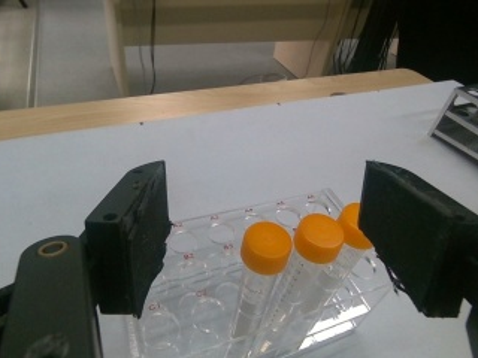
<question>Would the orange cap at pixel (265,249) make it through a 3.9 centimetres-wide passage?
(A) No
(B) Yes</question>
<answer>B</answer>
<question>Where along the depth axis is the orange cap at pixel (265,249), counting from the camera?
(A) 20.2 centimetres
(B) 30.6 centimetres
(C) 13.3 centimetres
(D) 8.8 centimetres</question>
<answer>C</answer>
